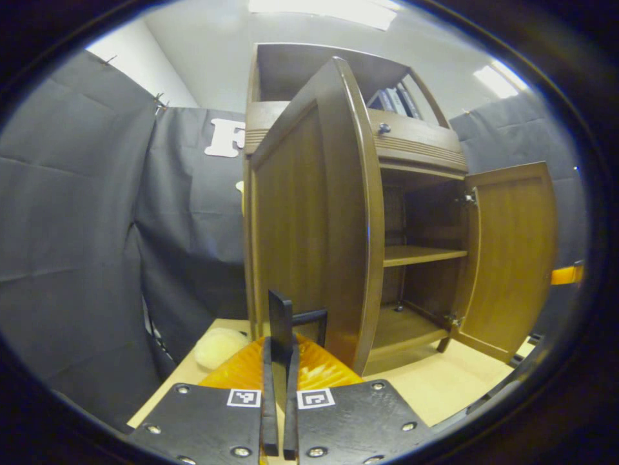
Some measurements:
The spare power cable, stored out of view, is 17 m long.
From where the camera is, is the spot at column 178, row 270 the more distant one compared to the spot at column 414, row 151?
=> Yes
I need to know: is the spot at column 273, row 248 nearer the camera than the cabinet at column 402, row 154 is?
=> Yes
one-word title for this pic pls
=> Cupboard
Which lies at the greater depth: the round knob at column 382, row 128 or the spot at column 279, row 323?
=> The round knob
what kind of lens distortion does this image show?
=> Strong fisheye with dark corners
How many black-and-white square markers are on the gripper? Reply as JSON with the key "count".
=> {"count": 2}
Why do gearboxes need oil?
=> Oil reduces friction and wear between the gear teeth and helps carry heat away.
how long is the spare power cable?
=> 17 m
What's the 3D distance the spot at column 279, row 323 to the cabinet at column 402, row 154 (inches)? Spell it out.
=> Fourteen inches
